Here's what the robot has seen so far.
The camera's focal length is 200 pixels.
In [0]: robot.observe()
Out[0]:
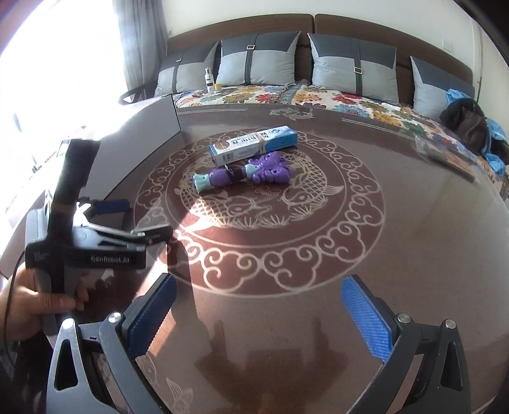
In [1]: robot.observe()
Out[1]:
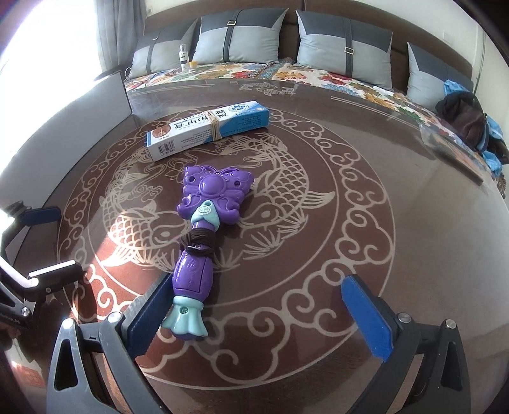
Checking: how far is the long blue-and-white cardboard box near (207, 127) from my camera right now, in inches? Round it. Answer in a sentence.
The depth of the long blue-and-white cardboard box near (207, 127) is 7 inches.
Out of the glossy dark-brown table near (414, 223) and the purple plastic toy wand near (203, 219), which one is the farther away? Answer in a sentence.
For the glossy dark-brown table near (414, 223) versus the purple plastic toy wand near (203, 219), the deeper object is the glossy dark-brown table.
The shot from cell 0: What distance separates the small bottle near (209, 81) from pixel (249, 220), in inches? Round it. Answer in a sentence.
From the small bottle near (209, 81) to pixel (249, 220) it is 45 inches.
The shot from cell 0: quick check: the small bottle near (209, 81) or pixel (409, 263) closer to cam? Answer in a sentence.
Looking at the small bottle near (209, 81) and pixel (409, 263), what sits nearer the lens is pixel (409, 263).
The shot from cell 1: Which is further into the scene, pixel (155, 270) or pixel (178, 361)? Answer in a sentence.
Checking pixel (155, 270) against pixel (178, 361), the farther from the camera turns out to be pixel (155, 270).
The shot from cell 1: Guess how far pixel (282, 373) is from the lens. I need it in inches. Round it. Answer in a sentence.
Pixel (282, 373) is at a depth of 3 inches.
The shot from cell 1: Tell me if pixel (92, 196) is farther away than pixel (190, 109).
no
